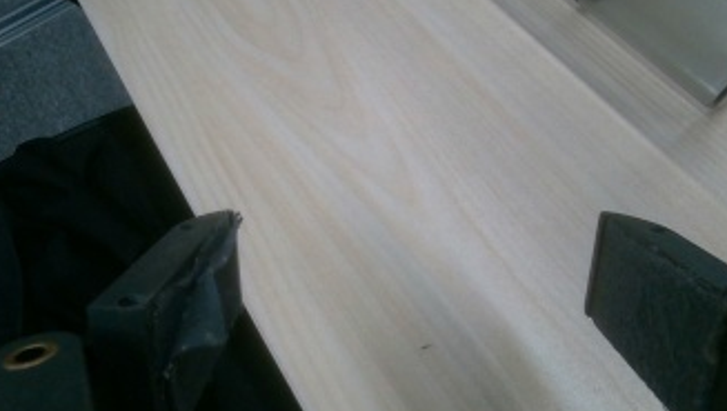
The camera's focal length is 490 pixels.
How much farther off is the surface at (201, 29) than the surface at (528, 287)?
6.0 centimeters
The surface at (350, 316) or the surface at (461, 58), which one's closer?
The surface at (350, 316)
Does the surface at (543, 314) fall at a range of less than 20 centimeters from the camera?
Yes
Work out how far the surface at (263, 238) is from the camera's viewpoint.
15.9 centimeters
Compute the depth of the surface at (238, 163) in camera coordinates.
17.2 centimeters
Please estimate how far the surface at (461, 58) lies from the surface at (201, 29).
10.9 centimeters
